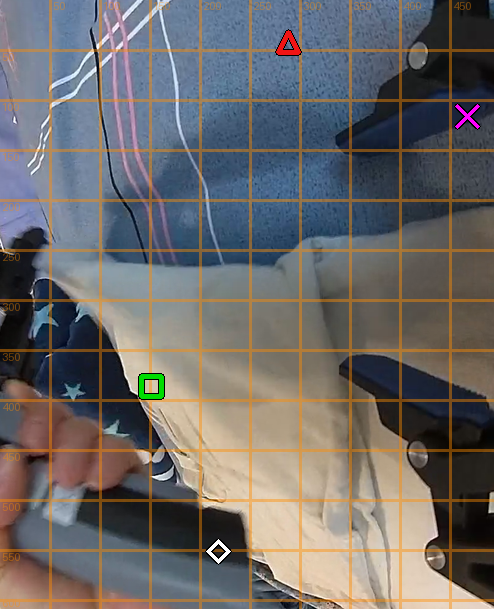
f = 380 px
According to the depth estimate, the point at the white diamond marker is 0.09 meters from the camera.
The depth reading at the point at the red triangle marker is 0.11 meters.
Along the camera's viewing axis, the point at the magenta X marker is 0.07 meters out.
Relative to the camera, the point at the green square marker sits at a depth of 0.31 meters.
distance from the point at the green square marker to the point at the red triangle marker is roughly 0.27 meters
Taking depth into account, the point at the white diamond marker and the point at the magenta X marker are 0.13 meters apart.
